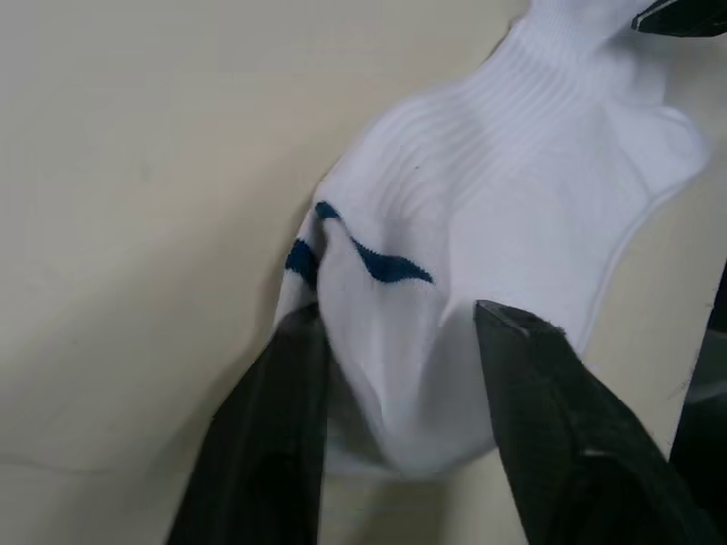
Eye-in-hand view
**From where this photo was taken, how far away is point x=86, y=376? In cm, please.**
8.8 cm

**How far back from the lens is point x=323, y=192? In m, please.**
0.104 m

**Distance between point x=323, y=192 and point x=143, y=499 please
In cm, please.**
7.2 cm

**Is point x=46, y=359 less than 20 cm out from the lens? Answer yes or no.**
yes

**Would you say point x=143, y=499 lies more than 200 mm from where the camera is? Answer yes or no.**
no

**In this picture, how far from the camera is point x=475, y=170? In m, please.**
0.131 m

